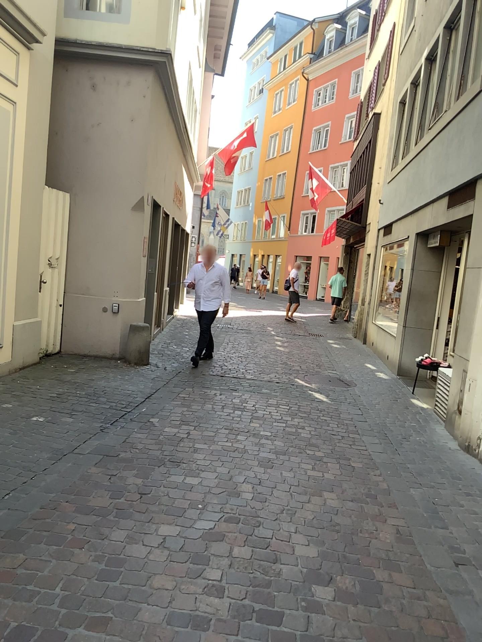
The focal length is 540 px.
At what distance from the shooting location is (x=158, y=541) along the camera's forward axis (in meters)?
2.67

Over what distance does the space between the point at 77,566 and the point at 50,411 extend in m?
2.47

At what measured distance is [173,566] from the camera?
246cm

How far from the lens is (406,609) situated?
2.35 m

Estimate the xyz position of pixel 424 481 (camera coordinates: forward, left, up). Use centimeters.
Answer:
(397, -135, -121)

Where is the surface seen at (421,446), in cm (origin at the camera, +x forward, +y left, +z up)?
(482, -162, -115)

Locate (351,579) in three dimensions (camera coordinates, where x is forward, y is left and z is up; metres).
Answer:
(2.53, -0.52, -1.23)

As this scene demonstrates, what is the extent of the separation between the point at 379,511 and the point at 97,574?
1.79m

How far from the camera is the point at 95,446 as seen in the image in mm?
3971

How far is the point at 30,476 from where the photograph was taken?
3359 mm

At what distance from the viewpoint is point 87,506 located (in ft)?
9.83

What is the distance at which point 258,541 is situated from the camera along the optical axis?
2771 millimetres

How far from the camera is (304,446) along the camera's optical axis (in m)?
4.45

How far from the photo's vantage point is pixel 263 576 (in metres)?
2.46

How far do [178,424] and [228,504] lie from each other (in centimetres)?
160
